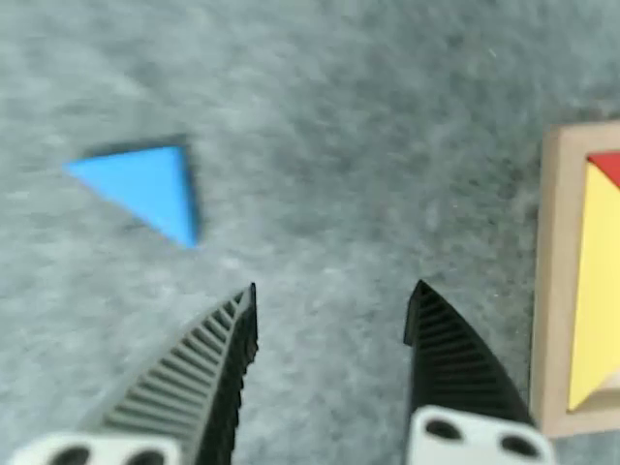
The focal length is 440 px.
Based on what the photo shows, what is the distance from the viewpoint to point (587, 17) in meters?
0.13

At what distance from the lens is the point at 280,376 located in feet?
0.52

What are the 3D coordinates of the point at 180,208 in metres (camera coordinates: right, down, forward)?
(-0.039, -0.008, 0.137)

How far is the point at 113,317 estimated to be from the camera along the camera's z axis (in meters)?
0.15

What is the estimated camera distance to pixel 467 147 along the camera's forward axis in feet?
0.46

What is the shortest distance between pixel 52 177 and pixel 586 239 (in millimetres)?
174

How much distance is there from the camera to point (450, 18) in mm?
130

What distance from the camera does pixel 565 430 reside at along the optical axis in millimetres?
160

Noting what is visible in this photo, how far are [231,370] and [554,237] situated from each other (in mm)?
111

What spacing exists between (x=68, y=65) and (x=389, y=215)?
4.31 inches

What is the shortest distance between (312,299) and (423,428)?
80 mm

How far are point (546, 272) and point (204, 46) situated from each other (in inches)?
5.15

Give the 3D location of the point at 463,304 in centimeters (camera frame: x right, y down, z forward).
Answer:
(5.5, 2.5, 15.4)

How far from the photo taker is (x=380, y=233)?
0.481 feet

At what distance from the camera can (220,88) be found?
0.439ft

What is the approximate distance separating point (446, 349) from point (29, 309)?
0.14 meters

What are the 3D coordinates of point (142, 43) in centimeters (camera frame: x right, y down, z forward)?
(-4.9, -5.7, 13.1)

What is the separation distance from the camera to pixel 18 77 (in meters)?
0.13
